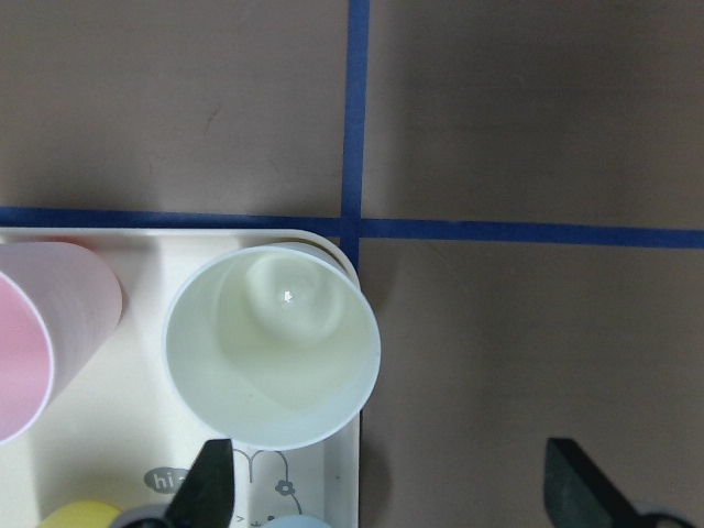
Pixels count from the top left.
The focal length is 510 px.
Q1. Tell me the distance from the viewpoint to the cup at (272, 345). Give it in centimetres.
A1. Approx. 26.6cm.

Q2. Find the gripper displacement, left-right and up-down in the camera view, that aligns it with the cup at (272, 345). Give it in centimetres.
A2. Left 5.6cm; up 0.4cm.

